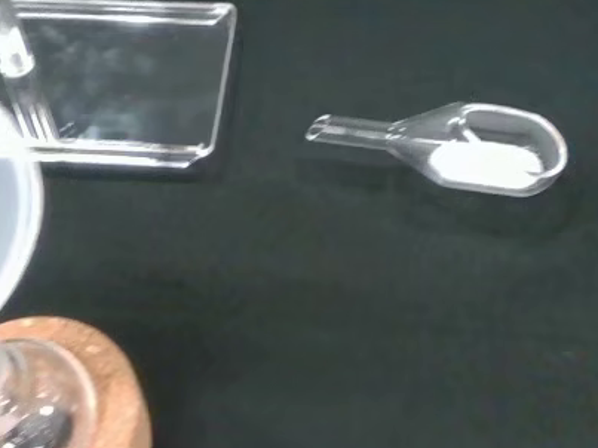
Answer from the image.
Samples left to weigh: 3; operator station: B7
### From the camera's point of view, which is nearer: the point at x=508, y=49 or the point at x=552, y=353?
point at x=552, y=353

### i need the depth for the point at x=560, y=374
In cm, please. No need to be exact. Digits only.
34

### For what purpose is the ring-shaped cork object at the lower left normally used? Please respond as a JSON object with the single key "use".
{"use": "holding a round-bottomed vessel upright and steady"}

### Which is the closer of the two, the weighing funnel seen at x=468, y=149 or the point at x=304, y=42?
weighing funnel seen at x=468, y=149

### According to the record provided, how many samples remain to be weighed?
There are 3 samples left to weigh.

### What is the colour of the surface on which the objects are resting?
Black or very dark

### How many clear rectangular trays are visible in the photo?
One

